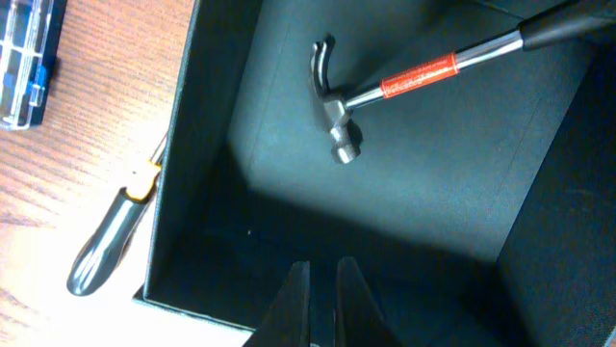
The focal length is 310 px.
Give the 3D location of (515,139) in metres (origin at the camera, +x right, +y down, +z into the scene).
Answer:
(0.130, -0.020, 0.191)

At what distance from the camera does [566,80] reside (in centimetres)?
18.4

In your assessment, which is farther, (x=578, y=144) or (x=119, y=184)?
(x=119, y=184)

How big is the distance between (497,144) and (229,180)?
0.167 m

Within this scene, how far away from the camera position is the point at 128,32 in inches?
7.07

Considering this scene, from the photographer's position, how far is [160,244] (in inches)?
5.03

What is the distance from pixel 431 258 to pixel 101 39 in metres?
0.245

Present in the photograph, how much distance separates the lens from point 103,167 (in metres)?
0.195

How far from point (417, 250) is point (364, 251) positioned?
0.035 m

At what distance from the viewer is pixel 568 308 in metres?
0.150

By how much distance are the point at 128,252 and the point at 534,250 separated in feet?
0.827

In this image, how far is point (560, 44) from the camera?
0.590 feet

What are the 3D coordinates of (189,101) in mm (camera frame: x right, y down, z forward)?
(-42, -26, 114)

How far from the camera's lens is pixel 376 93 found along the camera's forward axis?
0.155m

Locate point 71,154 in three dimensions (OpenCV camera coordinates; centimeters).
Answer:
(-14.6, -1.1, 19.4)

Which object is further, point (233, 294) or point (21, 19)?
point (21, 19)

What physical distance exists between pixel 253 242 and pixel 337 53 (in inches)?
4.96

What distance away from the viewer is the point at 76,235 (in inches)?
8.05

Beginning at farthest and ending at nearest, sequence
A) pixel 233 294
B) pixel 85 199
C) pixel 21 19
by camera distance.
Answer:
pixel 85 199, pixel 21 19, pixel 233 294

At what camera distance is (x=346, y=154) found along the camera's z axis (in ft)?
0.587

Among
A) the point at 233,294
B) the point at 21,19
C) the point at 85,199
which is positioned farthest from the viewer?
the point at 85,199

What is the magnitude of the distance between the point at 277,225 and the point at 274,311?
0.438ft

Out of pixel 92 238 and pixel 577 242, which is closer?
pixel 577 242
